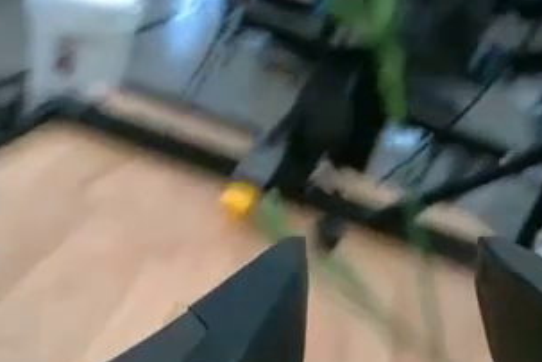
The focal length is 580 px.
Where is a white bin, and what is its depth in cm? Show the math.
Position in the image: (86, 6)
Edges: (28, 35), (135, 33)
Size in pixels = √((135 − 28)² + (35 − 33)²) = 107 px
Actual size ≈ 45.7 cm
Depth = focal length × actual size / size in pixels = 580 × 45.7 / 107 = 247.7 cm
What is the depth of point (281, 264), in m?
0.090
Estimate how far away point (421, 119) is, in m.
1.314
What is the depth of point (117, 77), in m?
2.762
